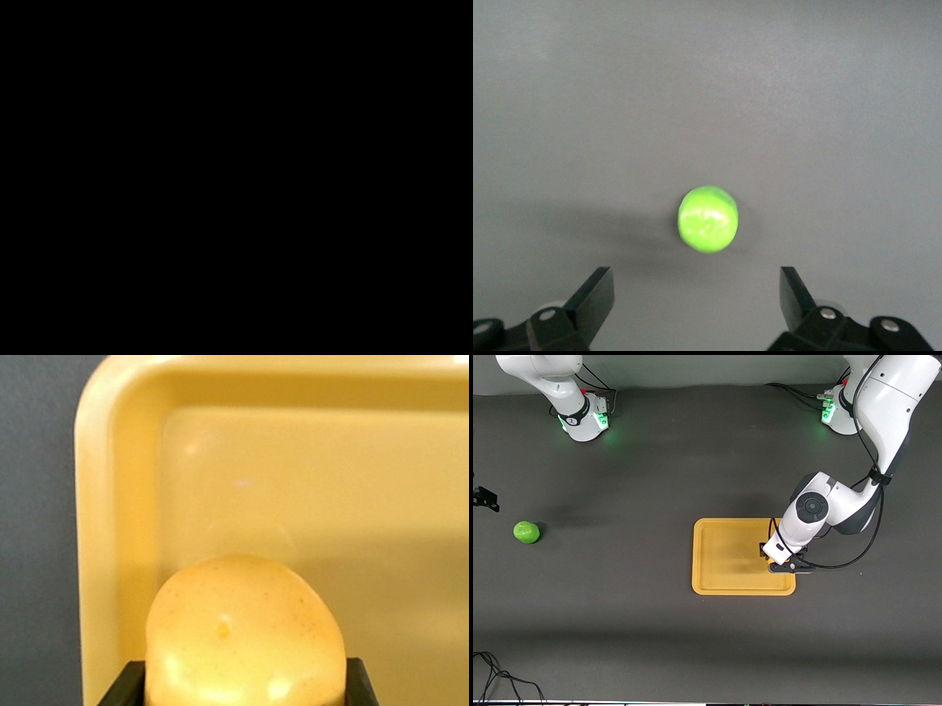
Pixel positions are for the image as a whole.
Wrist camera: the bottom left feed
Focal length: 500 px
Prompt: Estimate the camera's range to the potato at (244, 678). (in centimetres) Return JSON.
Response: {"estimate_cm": 13}

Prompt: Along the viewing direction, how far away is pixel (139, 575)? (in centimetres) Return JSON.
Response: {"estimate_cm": 20}

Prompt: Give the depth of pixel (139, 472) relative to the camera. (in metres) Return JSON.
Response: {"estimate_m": 0.20}

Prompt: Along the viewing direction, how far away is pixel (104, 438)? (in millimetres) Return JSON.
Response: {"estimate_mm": 182}

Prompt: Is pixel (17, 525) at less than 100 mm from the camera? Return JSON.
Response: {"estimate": false}

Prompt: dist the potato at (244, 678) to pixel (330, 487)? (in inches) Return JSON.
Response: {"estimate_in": 4}

